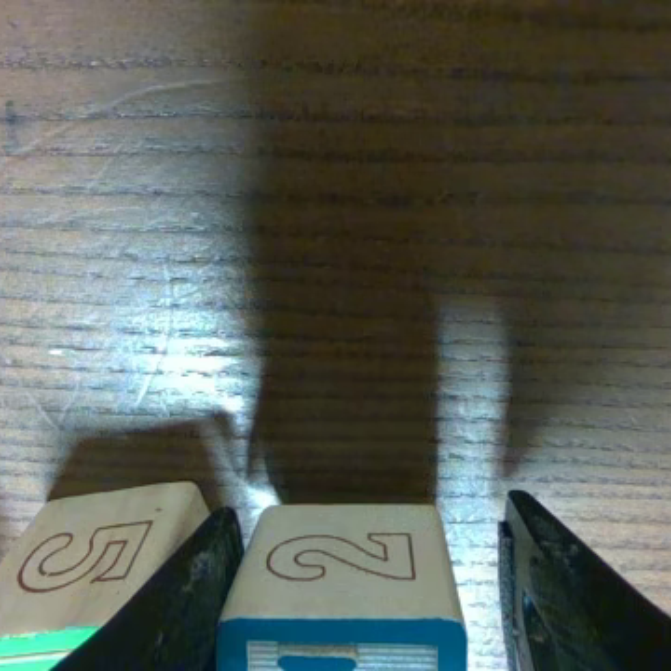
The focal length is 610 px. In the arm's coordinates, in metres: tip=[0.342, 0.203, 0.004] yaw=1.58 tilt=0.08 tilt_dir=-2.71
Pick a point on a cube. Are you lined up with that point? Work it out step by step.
Cube: pixel (345, 595)
Going straight down, the gripper lands at: (356, 554)
Offset right in the image ~ -0.001 m
Offset up in the image ~ 0.004 m
Image right, in the arm's axes = (cos(yaw), sin(yaw)) = (cos(1.58), sin(1.58)) = (-0.009, 1.000)
Image up, in the arm's axes = (-sin(yaw), cos(yaw)) = (-1.000, -0.009)
Move = offset right * image right + offset up * image up = -0.001 * (-0.009, 1.000) + 0.004 * (-1.000, -0.009) = (-0.004, -0.001) m
Goal = tip + move = (0.342, 0.203) + (-0.004, -0.001) = (0.338, 0.202) m
Distance to move = sqrt((-0.004)**2 + (-0.001)**2) = 0.004 m
Lined up (within 0.02 m)? 0.004 < 0.02, so yes
